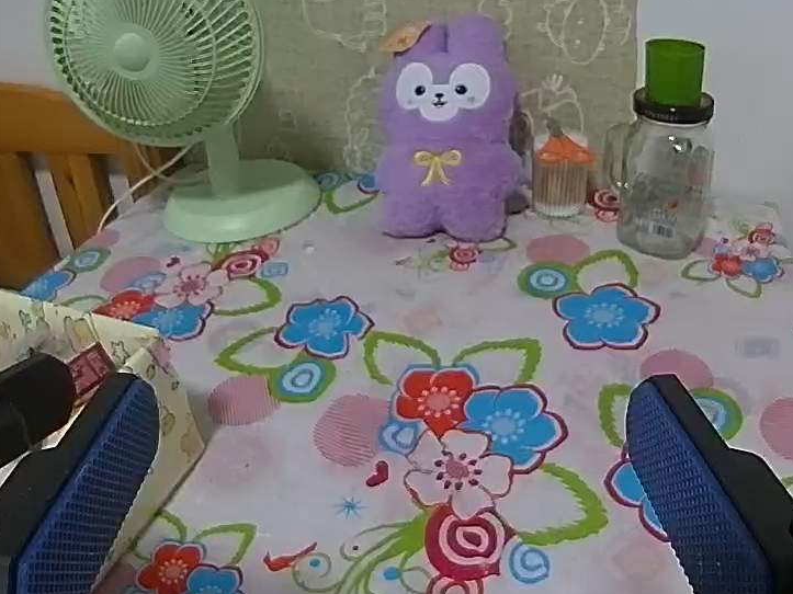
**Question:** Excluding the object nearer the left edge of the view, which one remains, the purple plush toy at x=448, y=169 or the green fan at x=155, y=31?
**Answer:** The purple plush toy.

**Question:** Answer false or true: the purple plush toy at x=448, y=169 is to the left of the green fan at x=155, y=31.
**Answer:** False.

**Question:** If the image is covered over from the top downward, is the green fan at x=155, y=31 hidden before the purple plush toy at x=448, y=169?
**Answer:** Yes.

